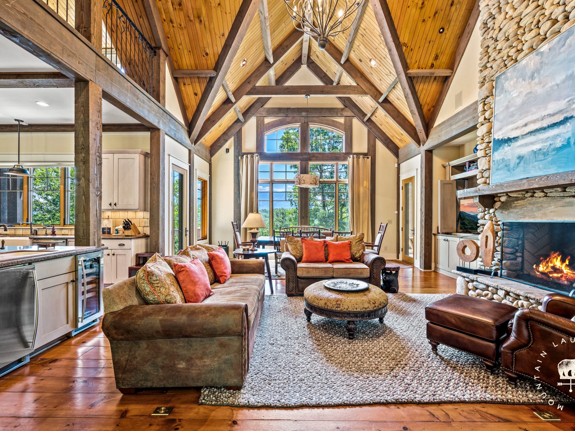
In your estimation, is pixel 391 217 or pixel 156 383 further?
pixel 391 217

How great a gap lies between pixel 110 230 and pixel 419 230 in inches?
251

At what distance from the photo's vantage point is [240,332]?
195cm

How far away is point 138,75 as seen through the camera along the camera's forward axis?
4727mm

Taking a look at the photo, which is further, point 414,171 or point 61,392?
point 414,171

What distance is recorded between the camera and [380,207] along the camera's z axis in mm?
8565

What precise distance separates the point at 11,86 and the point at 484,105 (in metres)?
6.03

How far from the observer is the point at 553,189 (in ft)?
9.77

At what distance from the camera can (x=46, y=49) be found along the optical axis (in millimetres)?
2523

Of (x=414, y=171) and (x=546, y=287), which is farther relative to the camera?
(x=414, y=171)

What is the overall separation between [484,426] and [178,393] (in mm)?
1902

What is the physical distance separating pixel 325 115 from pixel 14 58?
689 cm

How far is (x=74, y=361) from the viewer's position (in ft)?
8.13

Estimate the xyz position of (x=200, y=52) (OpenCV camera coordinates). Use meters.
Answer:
(-1.49, -2.80, 5.08)

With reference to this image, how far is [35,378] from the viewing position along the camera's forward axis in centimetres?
222

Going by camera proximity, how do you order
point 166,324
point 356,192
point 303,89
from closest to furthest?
point 166,324, point 303,89, point 356,192

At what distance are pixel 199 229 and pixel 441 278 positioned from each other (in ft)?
19.2

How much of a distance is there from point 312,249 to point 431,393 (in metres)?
2.79

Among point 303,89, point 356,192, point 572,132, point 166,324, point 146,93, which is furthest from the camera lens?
point 356,192

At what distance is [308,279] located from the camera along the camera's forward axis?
4343 millimetres

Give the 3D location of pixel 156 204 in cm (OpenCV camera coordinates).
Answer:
(-220, -19, 499)

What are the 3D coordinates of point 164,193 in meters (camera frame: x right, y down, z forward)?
(-2.14, -0.38, 5.17)

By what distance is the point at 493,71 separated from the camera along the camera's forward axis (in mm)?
3744
